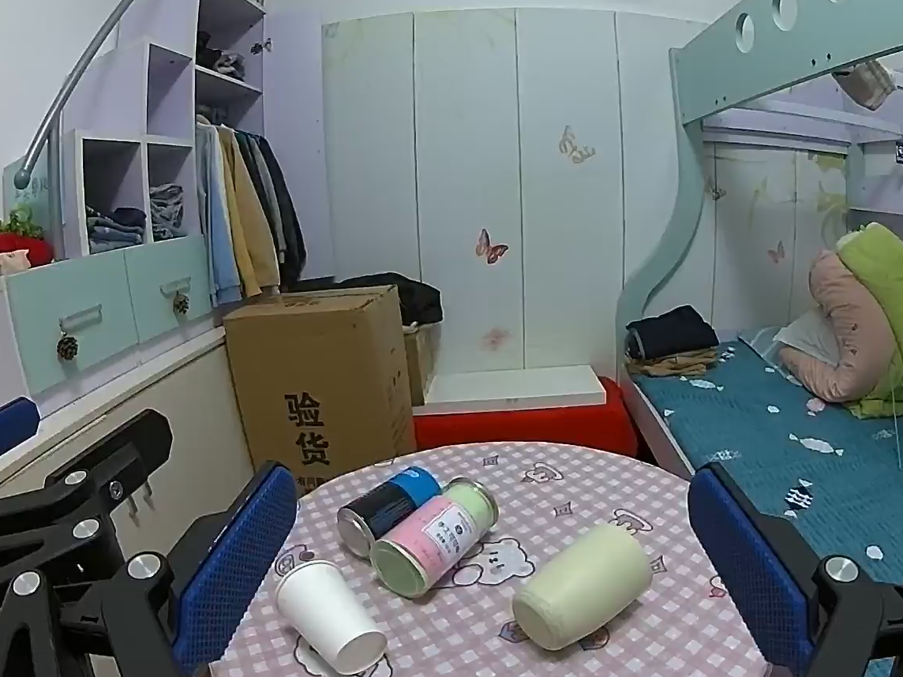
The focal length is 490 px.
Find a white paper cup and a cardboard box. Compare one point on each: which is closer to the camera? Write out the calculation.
White paper cup: pixel (315, 597), depth ≈ 33.5 cm
Cardboard box: pixel (420, 338), depth ≈ 167.6 cm
Depths: 33.5 < 167.6
Closer to the camera: white paper cup
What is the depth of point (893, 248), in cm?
118.1
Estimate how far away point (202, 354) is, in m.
1.110
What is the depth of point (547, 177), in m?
1.766
